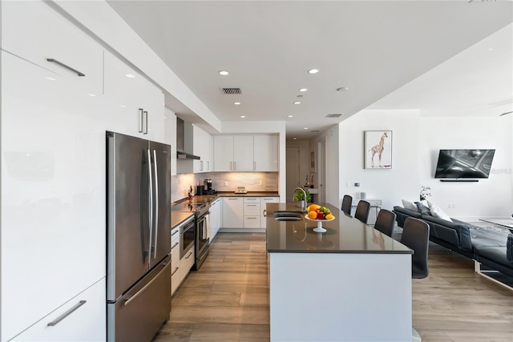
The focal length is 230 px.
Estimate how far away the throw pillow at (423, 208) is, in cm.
440.0
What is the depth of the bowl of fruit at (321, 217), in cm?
224.0
